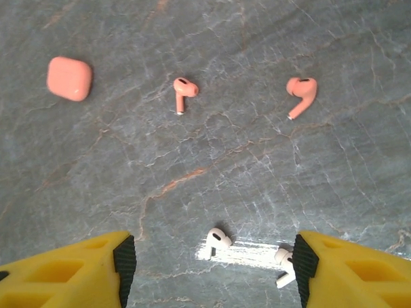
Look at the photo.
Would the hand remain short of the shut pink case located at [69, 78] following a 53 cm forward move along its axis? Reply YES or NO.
NO
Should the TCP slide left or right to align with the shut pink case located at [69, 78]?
left
